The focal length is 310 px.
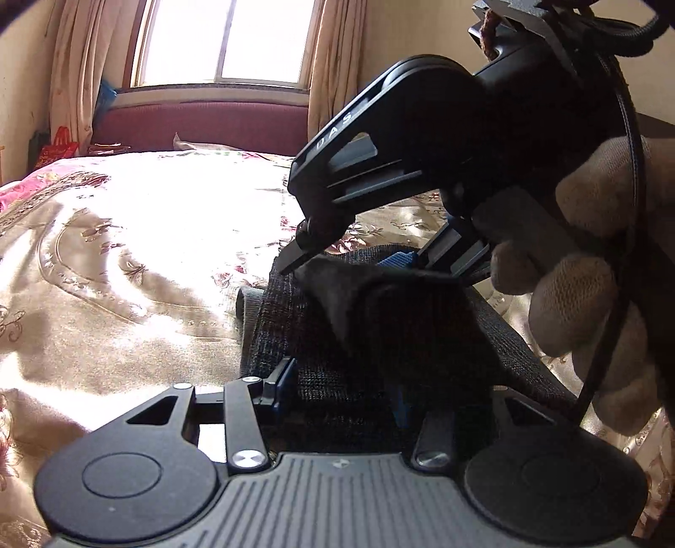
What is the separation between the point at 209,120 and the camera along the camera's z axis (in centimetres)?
180.3

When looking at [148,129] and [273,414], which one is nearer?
[273,414]

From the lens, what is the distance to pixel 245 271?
32.7cm

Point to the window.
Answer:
[224, 42]

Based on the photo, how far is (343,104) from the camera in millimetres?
1987

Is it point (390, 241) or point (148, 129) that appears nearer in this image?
point (390, 241)

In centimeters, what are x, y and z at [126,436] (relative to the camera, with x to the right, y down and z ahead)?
(-5.2, 3.6, 5.8)

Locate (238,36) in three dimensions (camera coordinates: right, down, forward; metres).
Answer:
(-0.786, -1.989, 1.739)

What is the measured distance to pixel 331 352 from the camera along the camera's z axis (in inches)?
6.51

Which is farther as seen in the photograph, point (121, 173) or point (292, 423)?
point (121, 173)

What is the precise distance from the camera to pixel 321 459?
0.061 metres

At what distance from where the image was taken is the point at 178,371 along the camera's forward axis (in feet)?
0.626

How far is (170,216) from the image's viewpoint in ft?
1.426

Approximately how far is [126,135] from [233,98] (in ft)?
2.670

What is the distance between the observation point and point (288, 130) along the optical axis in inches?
78.47

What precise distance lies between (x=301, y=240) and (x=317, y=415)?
8.4cm

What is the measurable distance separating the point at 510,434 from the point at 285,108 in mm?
2339
